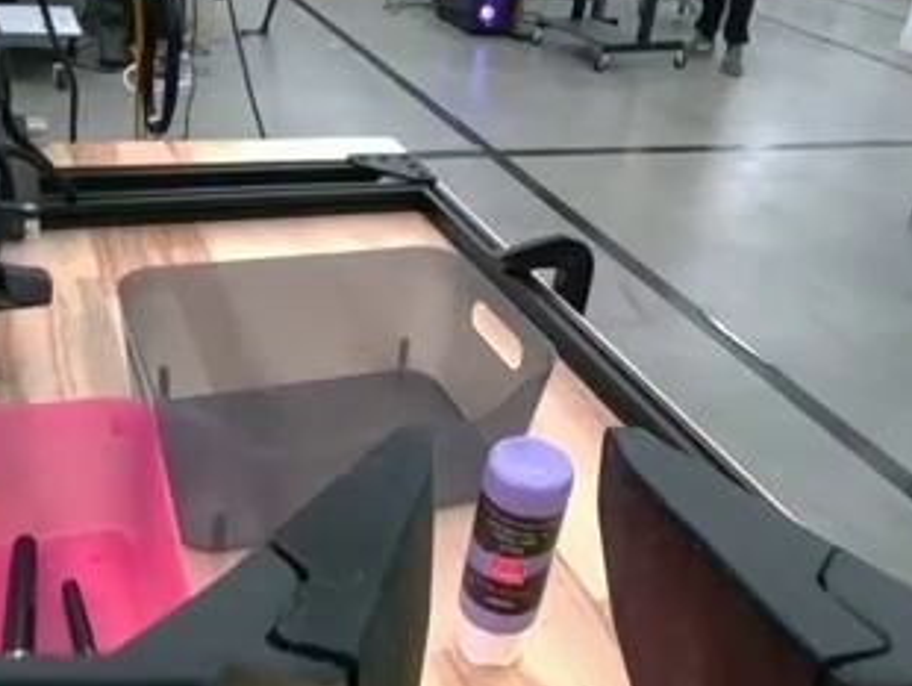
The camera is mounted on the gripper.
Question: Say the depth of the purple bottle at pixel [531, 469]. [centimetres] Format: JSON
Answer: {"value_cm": 36}

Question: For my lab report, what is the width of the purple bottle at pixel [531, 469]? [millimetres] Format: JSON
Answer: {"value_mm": 31}

